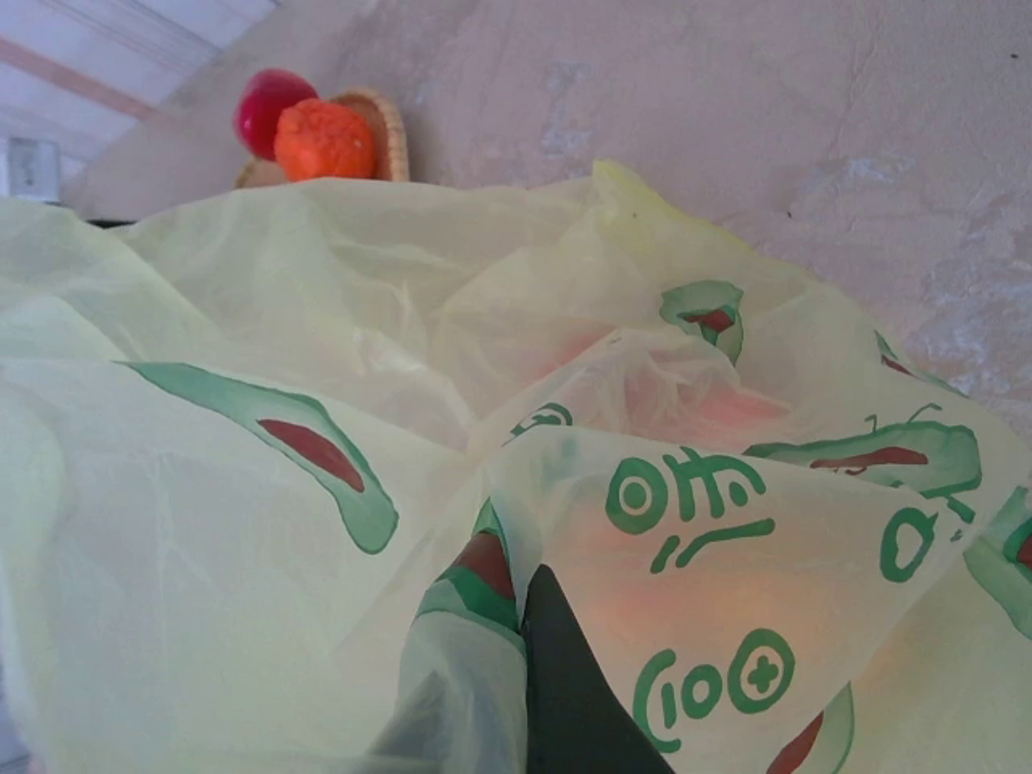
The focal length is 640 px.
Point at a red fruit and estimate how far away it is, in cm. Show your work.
Location: (274, 89)
Edge pixels: (243, 145), (292, 74)
Size in the image = √((292 - 243)² + (145 - 74)²) = 86 px
Actual size ≈ 5.4 cm
Depth = focal length × actual size / size in the image = 640 × 5.4 / 86 = 40.2 cm
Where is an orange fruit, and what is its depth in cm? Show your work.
Location: (324, 141)
Edge pixels: (274, 141), (370, 137)
Size in the image = √((370 - 274)² + (141 - 137)²) = 96 px
Actual size ≈ 5.7 cm
Depth = focal length × actual size / size in the image = 640 × 5.7 / 96 = 38.0 cm
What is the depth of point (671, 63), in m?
0.315
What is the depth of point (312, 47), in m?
0.496
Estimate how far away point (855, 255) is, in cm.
25.9
